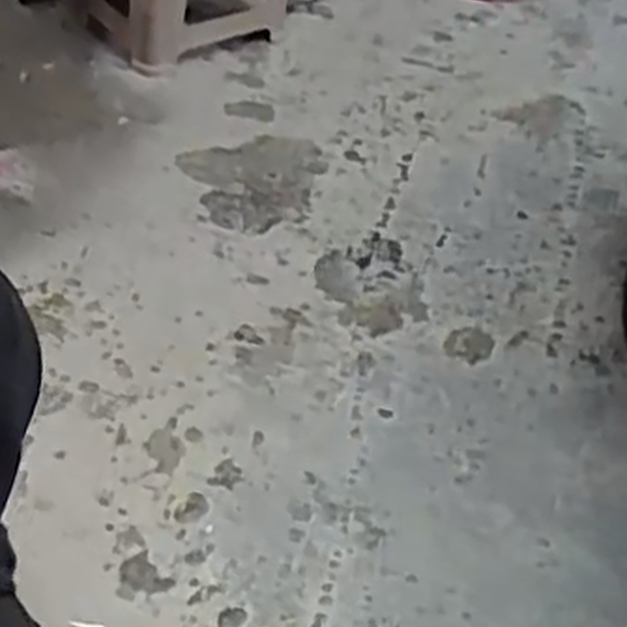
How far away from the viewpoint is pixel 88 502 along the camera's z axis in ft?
3.12

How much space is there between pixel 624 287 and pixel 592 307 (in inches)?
1.85

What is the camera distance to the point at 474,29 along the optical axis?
172.0 cm

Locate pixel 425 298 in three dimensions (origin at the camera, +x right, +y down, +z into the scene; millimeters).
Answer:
(126, -17, 1226)

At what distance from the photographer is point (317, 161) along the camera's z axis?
1381 mm

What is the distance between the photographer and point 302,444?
1.04 meters

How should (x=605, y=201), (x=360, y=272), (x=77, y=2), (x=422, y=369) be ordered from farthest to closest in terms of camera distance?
(x=77, y=2)
(x=605, y=201)
(x=360, y=272)
(x=422, y=369)

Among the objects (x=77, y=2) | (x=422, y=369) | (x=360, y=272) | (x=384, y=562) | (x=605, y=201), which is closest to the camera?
(x=384, y=562)

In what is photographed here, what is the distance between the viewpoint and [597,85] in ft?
5.25

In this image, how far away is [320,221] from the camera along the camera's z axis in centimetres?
130.5

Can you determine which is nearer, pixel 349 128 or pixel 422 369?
pixel 422 369

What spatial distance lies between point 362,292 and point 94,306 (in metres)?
0.31

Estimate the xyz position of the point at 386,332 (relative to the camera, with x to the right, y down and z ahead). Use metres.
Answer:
(0.078, 0.020, 1.171)

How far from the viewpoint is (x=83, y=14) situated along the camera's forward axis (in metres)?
1.57

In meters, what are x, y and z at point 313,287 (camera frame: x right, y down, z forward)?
(-0.002, -0.030, 1.215)

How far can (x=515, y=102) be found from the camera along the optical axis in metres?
1.58

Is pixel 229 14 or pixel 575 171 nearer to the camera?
pixel 575 171

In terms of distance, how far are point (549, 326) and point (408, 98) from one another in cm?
47.3

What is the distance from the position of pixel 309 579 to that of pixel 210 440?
0.17 meters

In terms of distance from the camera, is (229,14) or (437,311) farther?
(229,14)

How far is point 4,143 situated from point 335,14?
614 mm

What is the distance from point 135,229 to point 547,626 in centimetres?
63.1

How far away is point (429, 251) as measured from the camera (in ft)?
4.20
